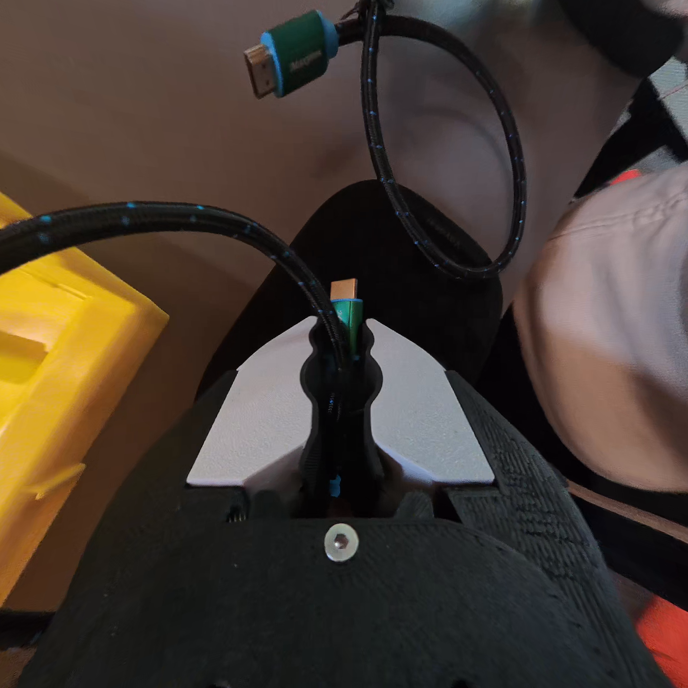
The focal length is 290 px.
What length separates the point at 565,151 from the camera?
0.718 ft

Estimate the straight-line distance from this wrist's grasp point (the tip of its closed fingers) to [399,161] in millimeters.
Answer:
116

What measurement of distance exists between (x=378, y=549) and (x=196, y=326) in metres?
0.130

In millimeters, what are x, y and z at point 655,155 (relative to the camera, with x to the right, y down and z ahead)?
(420, -254, 389)

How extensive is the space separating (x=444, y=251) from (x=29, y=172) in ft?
0.664

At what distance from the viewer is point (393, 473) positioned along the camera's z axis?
69 mm

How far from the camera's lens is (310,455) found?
2.76 inches

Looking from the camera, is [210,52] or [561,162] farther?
[561,162]

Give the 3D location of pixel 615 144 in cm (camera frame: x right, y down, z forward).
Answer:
(35.1, -25.9, 37.4)

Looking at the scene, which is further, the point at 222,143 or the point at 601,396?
the point at 601,396

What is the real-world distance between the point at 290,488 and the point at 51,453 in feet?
0.251

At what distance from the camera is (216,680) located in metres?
0.037

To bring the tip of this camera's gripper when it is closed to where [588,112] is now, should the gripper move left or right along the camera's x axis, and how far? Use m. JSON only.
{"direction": "right", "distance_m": 0.195}

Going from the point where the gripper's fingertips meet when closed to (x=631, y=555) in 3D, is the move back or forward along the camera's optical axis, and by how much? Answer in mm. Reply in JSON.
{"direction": "forward", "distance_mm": 118}

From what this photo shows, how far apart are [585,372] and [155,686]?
260mm

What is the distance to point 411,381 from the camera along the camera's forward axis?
9.0 centimetres

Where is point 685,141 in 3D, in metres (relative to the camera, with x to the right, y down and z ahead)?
(0.394, -0.234, 0.333)

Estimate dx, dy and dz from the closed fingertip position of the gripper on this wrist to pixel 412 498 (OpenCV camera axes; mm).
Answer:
(15, 41, -85)

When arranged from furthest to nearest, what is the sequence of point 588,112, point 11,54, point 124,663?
point 588,112
point 11,54
point 124,663

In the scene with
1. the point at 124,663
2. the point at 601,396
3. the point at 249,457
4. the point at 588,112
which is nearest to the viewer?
the point at 124,663

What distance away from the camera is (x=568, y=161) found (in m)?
0.219

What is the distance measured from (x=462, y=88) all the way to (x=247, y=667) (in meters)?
0.286

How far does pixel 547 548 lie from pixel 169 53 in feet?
0.807

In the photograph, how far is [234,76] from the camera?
0.158 metres

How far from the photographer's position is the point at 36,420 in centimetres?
8.3

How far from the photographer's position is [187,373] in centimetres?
14.0
